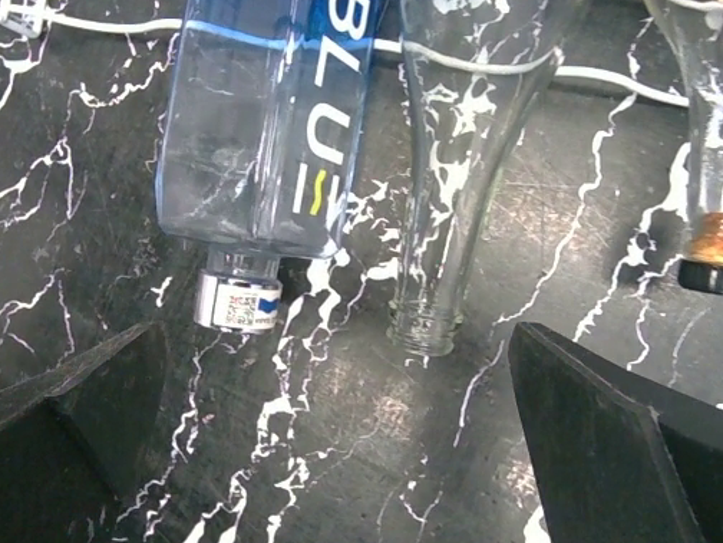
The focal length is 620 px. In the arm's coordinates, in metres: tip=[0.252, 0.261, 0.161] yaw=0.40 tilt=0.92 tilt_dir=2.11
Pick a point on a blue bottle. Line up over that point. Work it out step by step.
Blue bottle: pixel (274, 91)
Going straight down, the gripper lands at: (388, 309)
Offset right in the picture ≈ -0.034 m
Offset up in the picture ≈ 0.081 m
Picture right, in the arm's axes = (cos(yaw), sin(yaw)) = (cos(0.40), sin(0.40)) = (0.921, 0.389)
Picture up, in the arm's axes = (-sin(yaw), cos(yaw)) = (-0.389, 0.921)
Move = offset right × picture right + offset up × picture up = -0.034 × (0.921, 0.389) + 0.081 × (-0.389, 0.921) = (-0.063, 0.061) m
Goal = tip + move = (0.252, 0.261) + (-0.063, 0.061) = (0.189, 0.322) m
Length of the move = √((-0.063)² + 0.061²) = 0.088 m
Lined up to begin with (within 0.02 m)? 0.088 ≥ 0.02, so no
